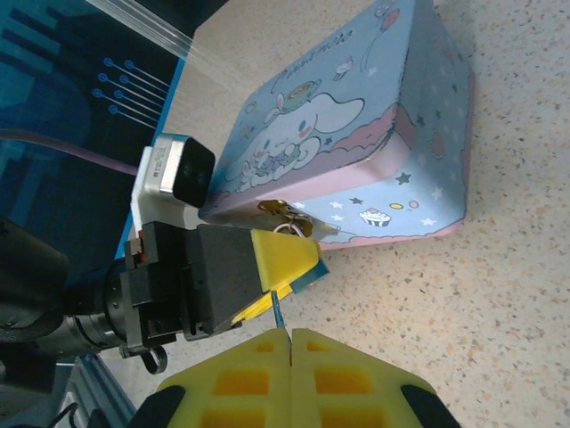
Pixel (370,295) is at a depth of 0.244 m.
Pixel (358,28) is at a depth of 0.204 m.
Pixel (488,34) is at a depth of 0.235 m.
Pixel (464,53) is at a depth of 0.245 m.
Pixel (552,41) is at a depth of 0.203 m.
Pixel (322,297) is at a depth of 0.276 m.
